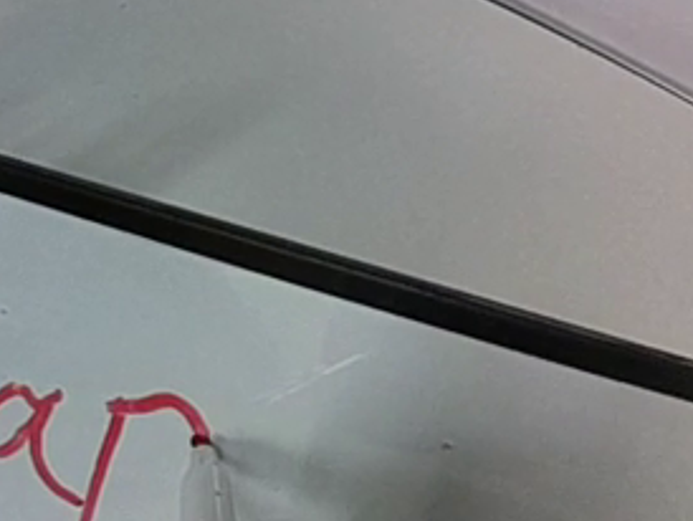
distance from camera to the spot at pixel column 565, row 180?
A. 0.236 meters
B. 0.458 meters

B. 0.458 meters

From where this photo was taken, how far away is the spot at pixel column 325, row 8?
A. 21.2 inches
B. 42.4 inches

A. 21.2 inches

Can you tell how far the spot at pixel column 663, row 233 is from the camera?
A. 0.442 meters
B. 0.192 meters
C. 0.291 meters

A. 0.442 meters

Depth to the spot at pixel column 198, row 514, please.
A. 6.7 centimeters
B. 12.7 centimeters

B. 12.7 centimeters

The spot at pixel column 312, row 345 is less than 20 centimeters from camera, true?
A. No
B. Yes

B. Yes

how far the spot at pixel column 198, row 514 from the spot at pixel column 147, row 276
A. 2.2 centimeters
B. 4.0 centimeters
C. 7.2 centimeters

B. 4.0 centimeters

